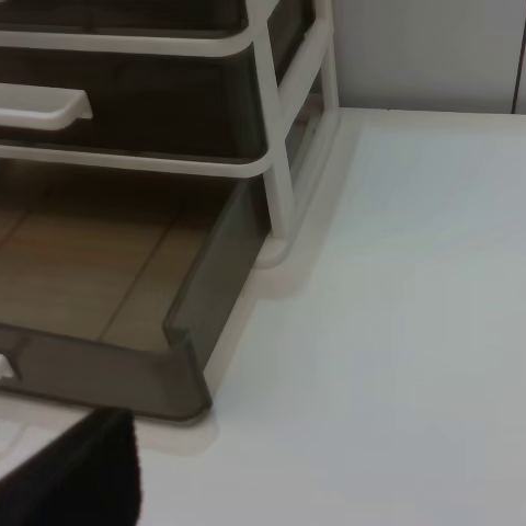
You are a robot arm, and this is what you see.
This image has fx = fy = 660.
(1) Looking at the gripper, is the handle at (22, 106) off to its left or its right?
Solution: Left
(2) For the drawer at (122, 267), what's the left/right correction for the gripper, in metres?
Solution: Left: 0.153 m
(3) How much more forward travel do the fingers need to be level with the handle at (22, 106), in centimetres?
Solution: 29.4 cm
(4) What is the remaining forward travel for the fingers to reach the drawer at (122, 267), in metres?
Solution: 0.318 m
